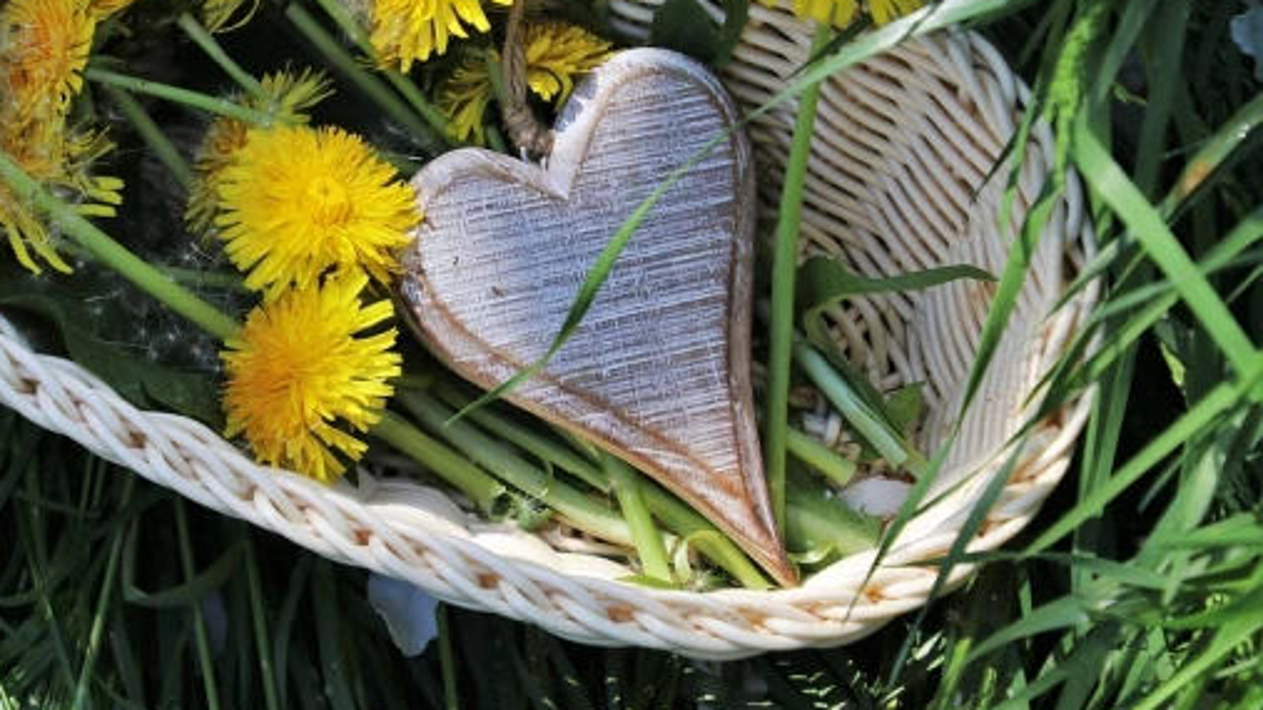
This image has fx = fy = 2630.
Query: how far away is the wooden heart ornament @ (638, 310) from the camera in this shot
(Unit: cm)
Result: Somewhere near 51.2 centimetres.
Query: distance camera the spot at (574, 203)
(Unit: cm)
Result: Somewhere near 51.5 centimetres.
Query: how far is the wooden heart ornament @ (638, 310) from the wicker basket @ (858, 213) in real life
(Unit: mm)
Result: It comes to 60 millimetres.
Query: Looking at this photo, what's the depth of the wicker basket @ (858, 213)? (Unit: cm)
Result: Roughly 54.1 centimetres from the viewpoint.
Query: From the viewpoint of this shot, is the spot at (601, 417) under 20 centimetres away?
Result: no
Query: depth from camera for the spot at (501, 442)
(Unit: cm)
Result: The spot at (501, 442) sits about 53.4 centimetres away.
